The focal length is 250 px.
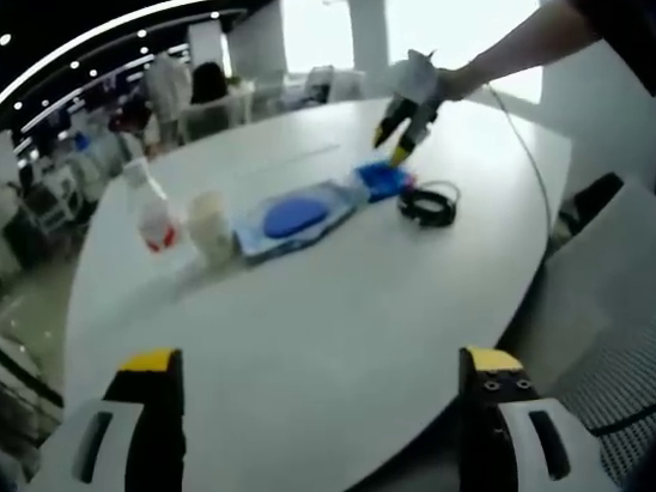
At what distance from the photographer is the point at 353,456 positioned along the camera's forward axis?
151 millimetres

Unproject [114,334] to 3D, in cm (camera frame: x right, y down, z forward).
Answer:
(-28.6, 12.1, 23.7)

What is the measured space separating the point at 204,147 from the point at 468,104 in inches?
66.67

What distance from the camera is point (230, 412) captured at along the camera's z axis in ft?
0.596

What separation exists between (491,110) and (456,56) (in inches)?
39.46

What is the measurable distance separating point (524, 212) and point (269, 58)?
16.905 ft

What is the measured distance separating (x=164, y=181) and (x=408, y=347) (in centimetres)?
73.9

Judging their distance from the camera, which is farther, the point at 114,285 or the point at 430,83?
the point at 114,285

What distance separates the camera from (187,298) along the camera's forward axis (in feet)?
0.944

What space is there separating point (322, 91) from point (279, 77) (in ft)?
2.161

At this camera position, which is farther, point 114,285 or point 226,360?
point 114,285

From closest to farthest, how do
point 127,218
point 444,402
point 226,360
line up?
point 444,402 → point 226,360 → point 127,218

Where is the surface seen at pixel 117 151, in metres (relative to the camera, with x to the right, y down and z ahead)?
(-1.366, -0.624, 1.153)

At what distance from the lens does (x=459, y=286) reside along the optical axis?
0.276m

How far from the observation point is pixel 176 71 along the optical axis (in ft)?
4.954

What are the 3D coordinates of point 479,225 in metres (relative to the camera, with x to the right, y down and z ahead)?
(0.246, -0.033, 0.360)

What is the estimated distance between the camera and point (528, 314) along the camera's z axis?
228mm

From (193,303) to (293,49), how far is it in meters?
4.596

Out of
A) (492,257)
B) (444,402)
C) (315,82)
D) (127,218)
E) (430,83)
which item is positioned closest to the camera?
(444,402)

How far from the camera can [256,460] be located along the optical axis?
148 mm

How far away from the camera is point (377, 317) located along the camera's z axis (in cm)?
25.6

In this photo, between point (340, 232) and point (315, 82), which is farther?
point (315, 82)

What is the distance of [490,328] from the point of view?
0.226 metres
